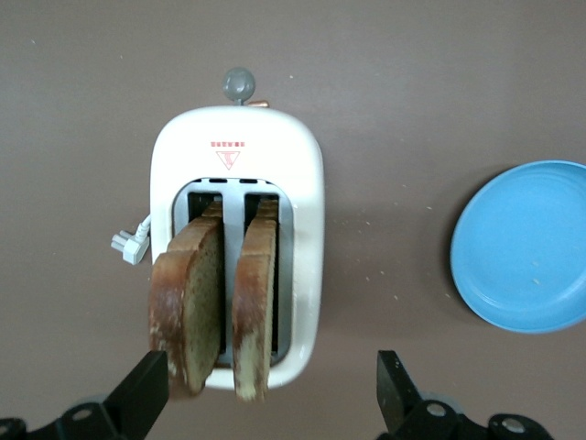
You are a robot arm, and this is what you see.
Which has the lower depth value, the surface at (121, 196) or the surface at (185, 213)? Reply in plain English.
The surface at (185, 213) is the nearer one.
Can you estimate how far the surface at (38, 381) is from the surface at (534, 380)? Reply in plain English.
Somewhere around 650 millimeters.
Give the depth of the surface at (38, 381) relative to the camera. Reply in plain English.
I'd estimate 472 millimeters.
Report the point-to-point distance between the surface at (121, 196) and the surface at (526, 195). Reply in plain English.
They're about 466 millimeters apart.
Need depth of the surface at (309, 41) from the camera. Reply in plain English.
I'd say 379 millimeters.
